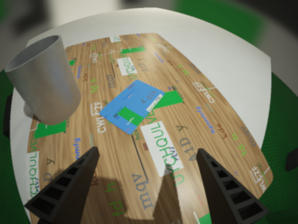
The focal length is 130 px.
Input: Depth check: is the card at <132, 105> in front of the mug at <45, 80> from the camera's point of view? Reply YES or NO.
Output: NO
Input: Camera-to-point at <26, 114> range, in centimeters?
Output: 14.6 cm
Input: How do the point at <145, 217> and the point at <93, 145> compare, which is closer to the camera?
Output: The point at <145, 217>
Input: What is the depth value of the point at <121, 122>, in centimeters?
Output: 15.3 cm
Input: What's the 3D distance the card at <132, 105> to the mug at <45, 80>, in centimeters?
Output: 11.3 cm
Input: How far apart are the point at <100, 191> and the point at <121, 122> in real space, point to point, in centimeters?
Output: 8.4 cm
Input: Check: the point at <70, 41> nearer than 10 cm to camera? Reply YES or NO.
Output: NO
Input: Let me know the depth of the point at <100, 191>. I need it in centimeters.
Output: 10.3 cm
